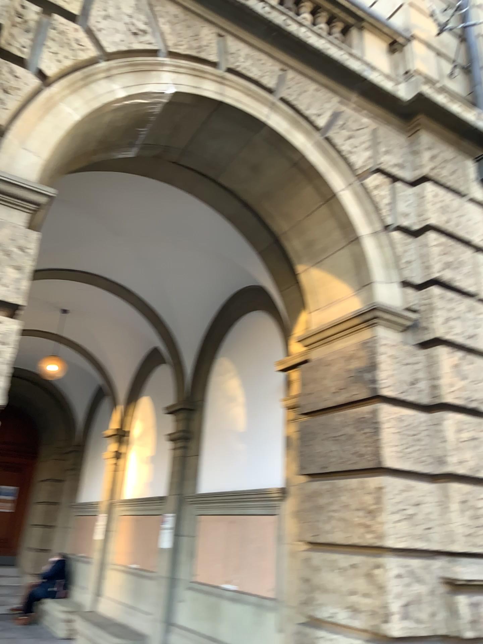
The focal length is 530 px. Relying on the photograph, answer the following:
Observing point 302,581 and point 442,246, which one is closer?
point 302,581

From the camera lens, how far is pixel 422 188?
4.63 m

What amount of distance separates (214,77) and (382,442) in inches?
115

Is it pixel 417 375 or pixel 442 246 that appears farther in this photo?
pixel 442 246

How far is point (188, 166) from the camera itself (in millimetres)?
4727

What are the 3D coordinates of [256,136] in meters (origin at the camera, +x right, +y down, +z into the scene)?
(0.13, -1.46, 4.35)

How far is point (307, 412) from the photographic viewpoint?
15.0 feet

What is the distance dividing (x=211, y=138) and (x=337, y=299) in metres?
1.73

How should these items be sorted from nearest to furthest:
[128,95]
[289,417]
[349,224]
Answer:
[128,95], [349,224], [289,417]

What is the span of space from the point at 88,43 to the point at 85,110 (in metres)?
0.49

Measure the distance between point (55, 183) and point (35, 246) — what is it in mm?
798

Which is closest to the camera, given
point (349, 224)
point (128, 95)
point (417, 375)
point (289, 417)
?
point (128, 95)

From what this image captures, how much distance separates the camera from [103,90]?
11.2 ft

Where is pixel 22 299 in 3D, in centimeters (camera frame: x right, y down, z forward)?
(-113, -8, 278)

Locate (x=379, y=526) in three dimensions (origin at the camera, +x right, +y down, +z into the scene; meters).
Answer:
(0.93, 1.40, 3.56)

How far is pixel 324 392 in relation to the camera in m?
4.43

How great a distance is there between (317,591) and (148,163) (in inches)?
143

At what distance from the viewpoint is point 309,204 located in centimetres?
466

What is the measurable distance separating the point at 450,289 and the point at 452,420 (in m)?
1.06

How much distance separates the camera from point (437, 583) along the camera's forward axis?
3510 mm

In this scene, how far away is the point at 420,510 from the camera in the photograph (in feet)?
12.0

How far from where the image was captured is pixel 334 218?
179 inches

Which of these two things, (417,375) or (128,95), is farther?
(417,375)
